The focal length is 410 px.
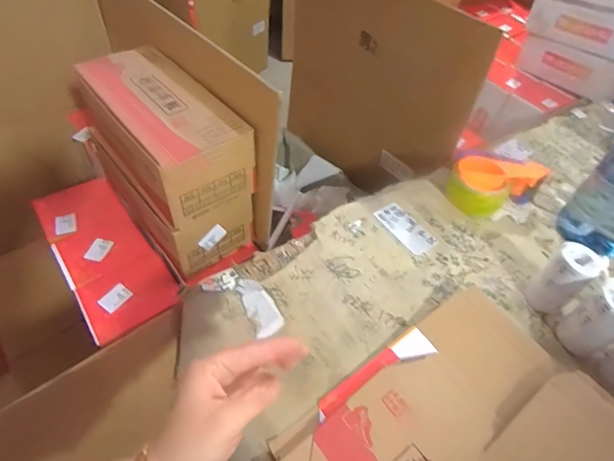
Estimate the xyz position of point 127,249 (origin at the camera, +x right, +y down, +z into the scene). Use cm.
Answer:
(-29.1, 3.0, 65.9)

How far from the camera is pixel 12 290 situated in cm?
97.0

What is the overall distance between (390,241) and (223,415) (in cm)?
42.0

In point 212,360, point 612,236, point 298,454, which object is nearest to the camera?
point 212,360

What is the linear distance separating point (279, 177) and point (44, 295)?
687 mm

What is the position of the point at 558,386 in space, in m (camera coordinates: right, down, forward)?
(0.278, 0.171, 0.469)

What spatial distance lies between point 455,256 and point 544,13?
37.06 inches

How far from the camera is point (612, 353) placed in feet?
1.735

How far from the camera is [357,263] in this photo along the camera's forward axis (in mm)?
613

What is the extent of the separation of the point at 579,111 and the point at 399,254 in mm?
709

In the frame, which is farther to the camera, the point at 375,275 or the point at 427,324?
the point at 375,275

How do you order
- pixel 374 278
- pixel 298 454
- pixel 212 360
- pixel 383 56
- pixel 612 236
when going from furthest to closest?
pixel 383 56 > pixel 612 236 > pixel 374 278 > pixel 298 454 > pixel 212 360

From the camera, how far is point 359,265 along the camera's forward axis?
61.1cm

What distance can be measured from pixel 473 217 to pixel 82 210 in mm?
669

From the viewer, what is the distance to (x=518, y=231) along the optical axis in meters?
0.691

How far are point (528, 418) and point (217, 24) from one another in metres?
1.852

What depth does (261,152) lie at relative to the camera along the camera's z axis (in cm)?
55.5

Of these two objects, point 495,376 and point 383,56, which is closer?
point 495,376

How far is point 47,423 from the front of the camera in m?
0.508

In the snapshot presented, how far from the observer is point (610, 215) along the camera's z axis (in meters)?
0.640

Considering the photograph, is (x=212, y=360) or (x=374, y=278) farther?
(x=374, y=278)

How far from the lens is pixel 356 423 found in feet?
1.508

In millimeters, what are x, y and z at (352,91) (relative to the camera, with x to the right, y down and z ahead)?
(116, -351, 1026)
